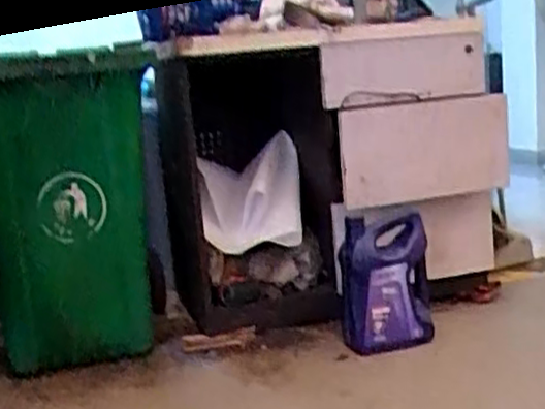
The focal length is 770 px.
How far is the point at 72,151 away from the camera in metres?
1.634

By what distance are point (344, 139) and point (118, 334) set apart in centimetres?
70.7

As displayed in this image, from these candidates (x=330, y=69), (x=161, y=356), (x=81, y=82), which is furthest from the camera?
(x=161, y=356)

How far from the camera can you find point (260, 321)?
2.084 m

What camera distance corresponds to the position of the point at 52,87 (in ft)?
5.126

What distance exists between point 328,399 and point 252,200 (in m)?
0.520

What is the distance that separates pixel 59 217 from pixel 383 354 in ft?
2.692

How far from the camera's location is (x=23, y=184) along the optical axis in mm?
1621

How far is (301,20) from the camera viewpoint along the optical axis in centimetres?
172.1

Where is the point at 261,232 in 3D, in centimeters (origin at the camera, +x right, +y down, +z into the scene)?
(-2.7, 7.2, 194.5)

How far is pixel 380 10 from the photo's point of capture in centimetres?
169.5

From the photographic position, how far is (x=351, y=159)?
189.0 centimetres

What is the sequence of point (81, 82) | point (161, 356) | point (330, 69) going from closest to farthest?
1. point (81, 82)
2. point (330, 69)
3. point (161, 356)

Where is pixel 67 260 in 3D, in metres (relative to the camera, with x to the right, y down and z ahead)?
(-0.453, 0.124, 1.694)

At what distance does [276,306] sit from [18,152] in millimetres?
829

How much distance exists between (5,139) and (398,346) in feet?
3.368

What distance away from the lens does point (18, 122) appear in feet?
5.143

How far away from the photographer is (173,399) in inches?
71.99

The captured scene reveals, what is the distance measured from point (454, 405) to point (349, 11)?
88.5cm

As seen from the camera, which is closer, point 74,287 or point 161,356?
point 74,287

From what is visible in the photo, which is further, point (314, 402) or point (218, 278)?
point (218, 278)

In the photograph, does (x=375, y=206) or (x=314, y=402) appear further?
(x=375, y=206)

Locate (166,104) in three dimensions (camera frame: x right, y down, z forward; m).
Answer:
(-0.261, -0.246, 1.891)
